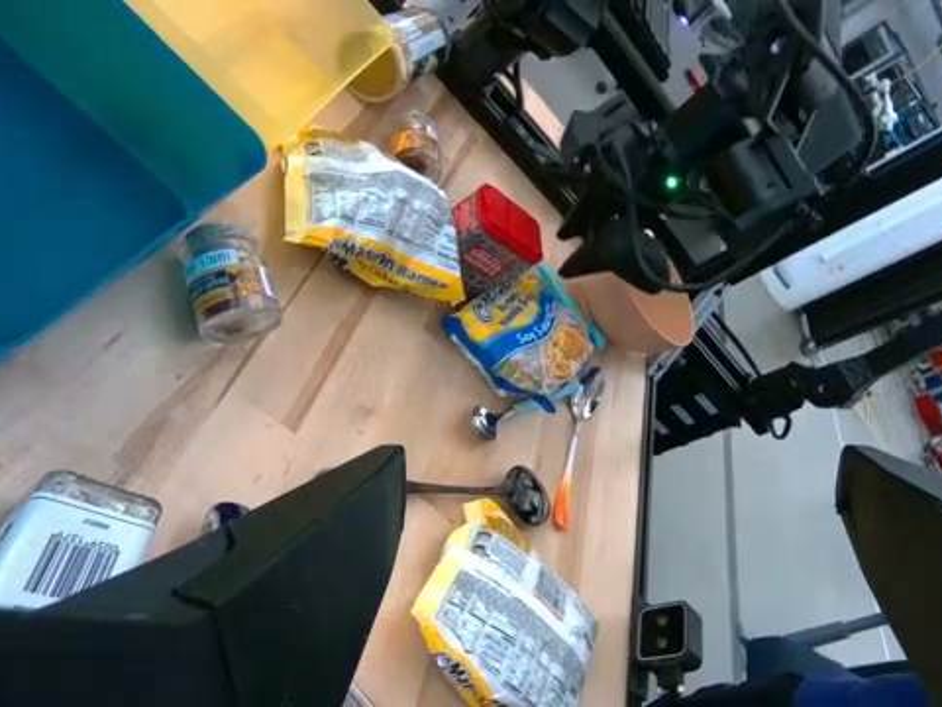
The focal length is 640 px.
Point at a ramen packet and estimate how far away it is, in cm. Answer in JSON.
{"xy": [526, 336], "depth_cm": 51.2}
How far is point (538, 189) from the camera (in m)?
0.720
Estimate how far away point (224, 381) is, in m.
0.340
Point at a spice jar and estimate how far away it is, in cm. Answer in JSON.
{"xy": [234, 301], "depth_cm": 32.4}
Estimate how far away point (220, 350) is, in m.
0.345
